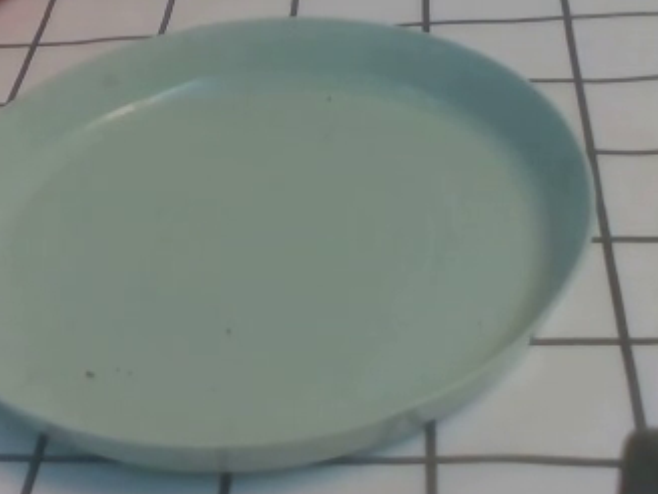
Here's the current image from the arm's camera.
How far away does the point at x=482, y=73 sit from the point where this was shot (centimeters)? 38.7cm
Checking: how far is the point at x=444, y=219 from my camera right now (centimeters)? 35.5cm
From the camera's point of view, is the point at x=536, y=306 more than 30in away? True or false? False
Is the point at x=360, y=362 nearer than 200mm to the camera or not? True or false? False
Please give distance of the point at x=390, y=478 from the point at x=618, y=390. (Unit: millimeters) 63mm
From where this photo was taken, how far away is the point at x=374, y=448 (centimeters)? 29.5cm
